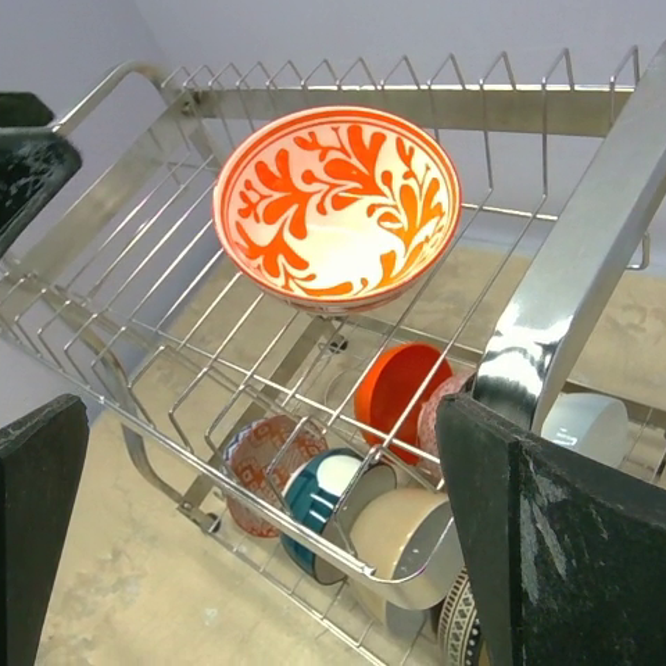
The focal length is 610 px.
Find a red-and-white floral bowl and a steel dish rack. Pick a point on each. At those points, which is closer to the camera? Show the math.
Red-and-white floral bowl: pixel (339, 201), depth ≈ 31.2 cm
Steel dish rack: pixel (587, 257), depth ≈ 17.2 cm
Comparison: 17.2 < 31.2
Closer to the camera: steel dish rack
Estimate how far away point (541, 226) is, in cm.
71.7
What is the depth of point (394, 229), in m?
0.293
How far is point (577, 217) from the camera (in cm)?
18.2
